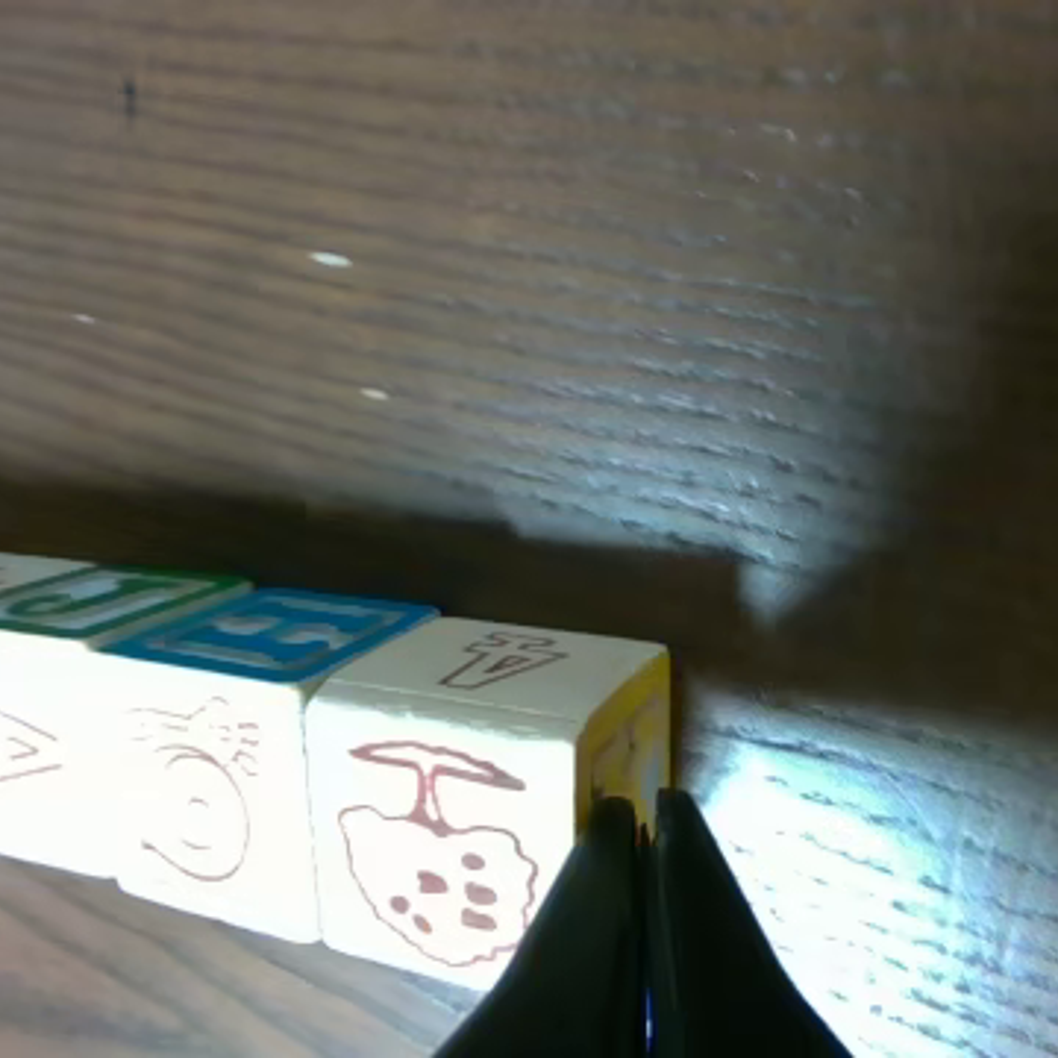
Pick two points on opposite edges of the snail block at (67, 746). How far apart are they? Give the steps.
Physical size ≈ 3.8 cm
Opposite edges: (57, 865), (83, 573)
Size in the image = √((83 − 57)² + (865 − 573)²) = 293 px
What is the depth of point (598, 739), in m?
0.09
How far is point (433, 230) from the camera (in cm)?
11.4
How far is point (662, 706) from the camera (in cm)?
11.0
